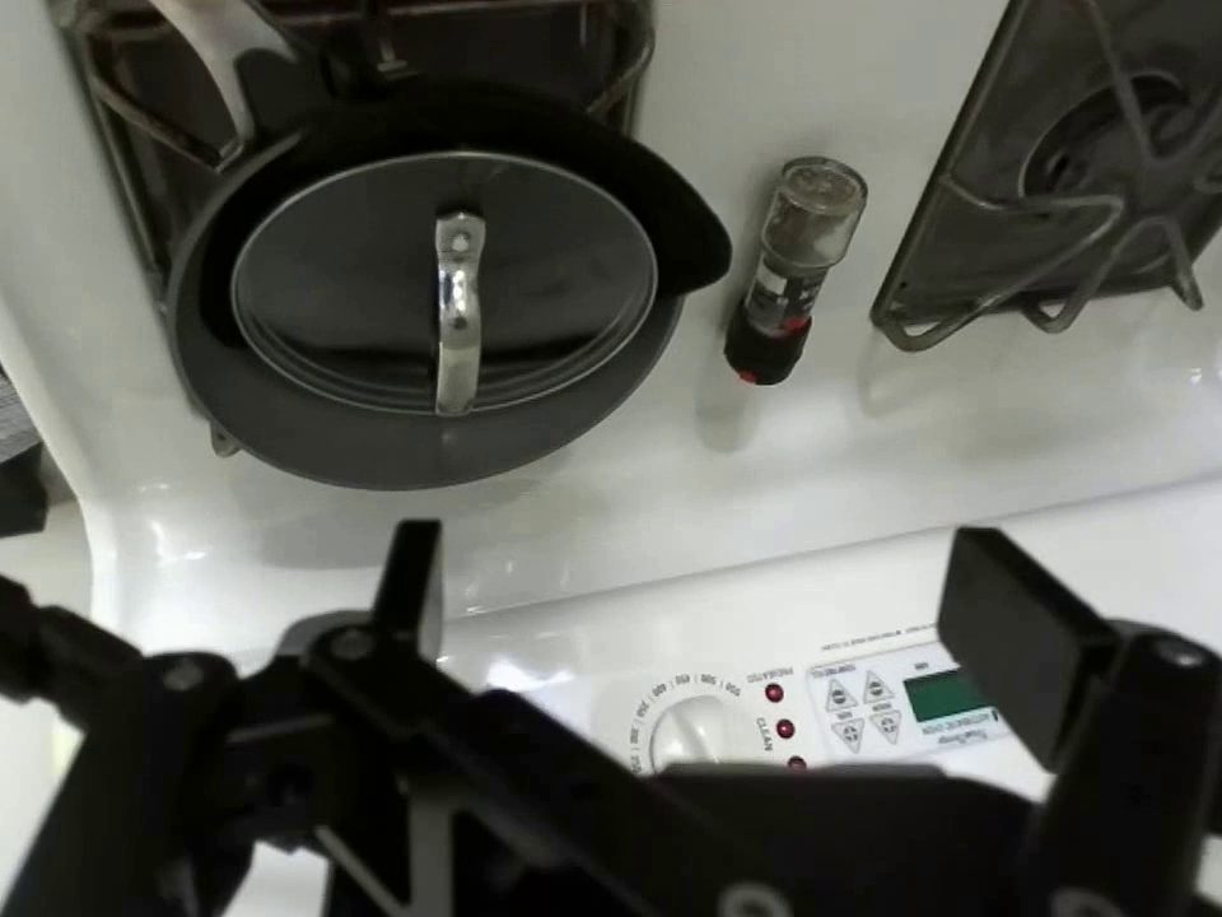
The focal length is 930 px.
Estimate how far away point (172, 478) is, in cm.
52.5
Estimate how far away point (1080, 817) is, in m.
0.079
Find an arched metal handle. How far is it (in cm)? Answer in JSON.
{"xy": [461, 231], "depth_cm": 32.3}
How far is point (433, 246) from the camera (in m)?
0.347
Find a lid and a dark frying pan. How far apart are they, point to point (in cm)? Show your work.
Lid: pixel (443, 278), depth ≈ 33.8 cm
Dark frying pan: pixel (415, 116), depth ≈ 28.5 cm
Gap in the image plane ≈ 3.9 cm
Depth gap = 33.8 - 28.5 = 5.3 cm
Straight-line distance = √(gap in the image plane² + depth gap²) = √(3.9² + 5.3²) = 6.6 cm
